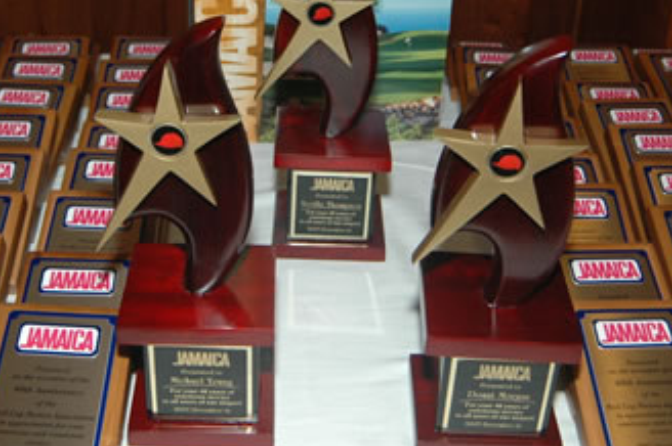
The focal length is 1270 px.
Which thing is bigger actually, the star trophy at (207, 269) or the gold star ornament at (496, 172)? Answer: the star trophy
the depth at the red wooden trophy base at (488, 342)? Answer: about 99.6 centimeters
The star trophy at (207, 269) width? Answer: about 11.3 centimeters
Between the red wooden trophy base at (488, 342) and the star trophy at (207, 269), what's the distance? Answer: about 23.3 centimeters
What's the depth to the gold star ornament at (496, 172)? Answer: about 99.3 centimeters
